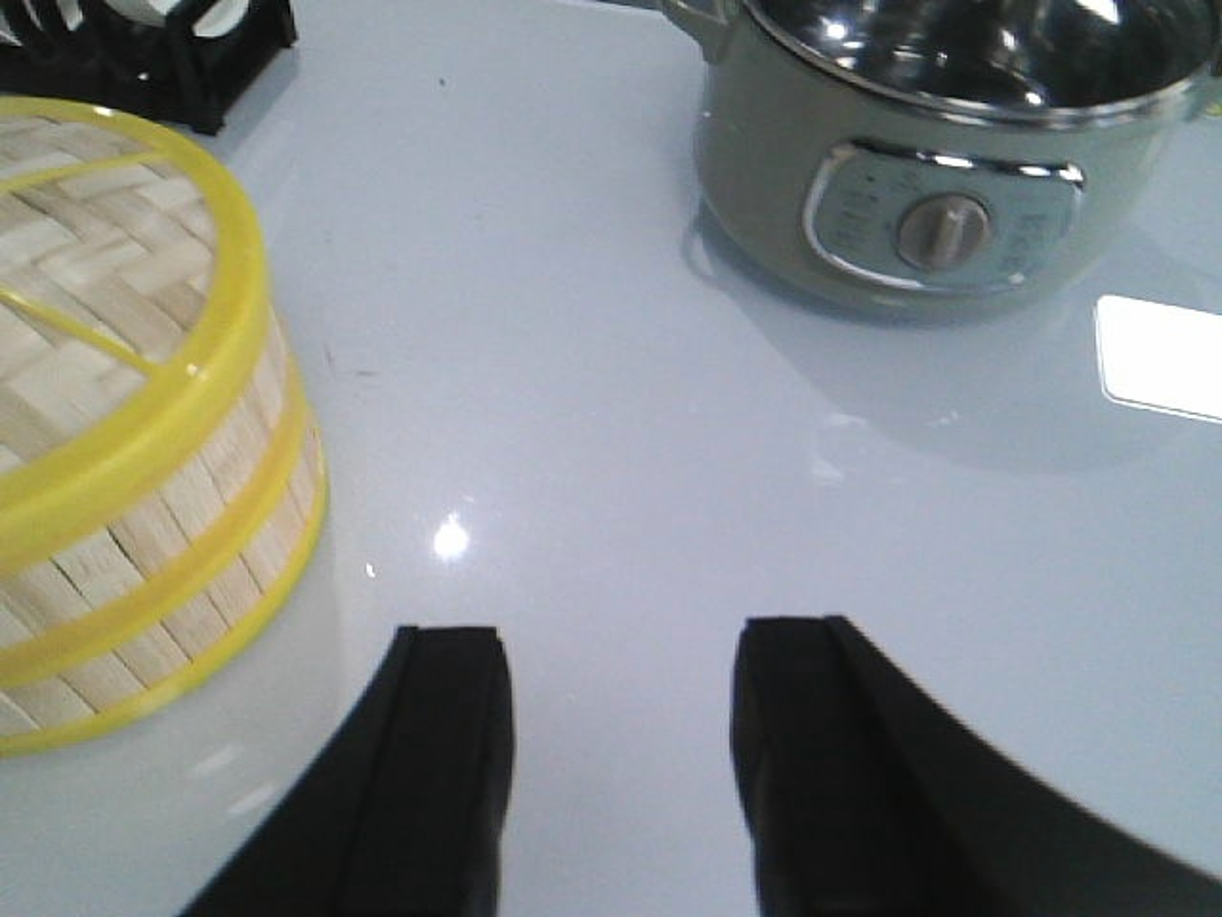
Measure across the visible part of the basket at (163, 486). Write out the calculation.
Real span: about 21.7 cm
Edge pixels: (162, 128), (162, 705)
Span in the image = 705 - 128 = 577 px
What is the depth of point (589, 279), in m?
0.52
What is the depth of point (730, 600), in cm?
40.5
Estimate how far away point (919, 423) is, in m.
0.47
